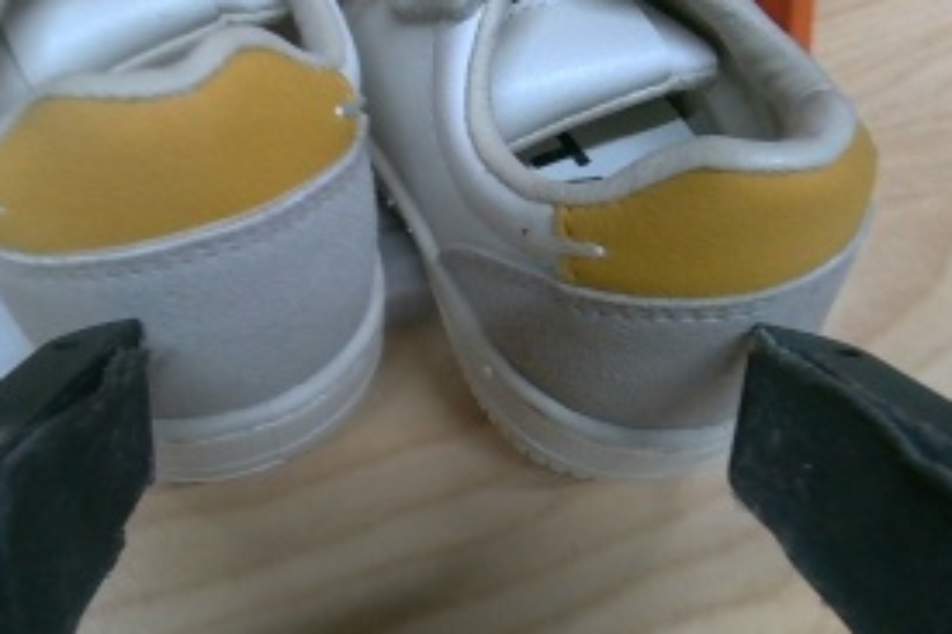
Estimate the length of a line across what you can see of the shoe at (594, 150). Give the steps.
Actual span ≈ 6.3 cm
Opposite edges: (409, 231), (809, 57)
Span in the image = sqrt((809 - 409)^2 + (231 - 57)^2) = 436 px
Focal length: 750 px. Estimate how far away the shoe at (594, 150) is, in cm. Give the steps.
Distance = focal length * actual span / span in the image = 750 * 6.3 / 436 = 10.8 cm
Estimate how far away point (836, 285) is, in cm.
10.0
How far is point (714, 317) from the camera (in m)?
0.088
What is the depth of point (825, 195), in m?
0.090
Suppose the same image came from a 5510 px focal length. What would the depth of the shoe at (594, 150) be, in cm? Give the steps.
Distance = focal length * actual span / span in the image = 5510 * 6.3 / 436 = 79.6 cm
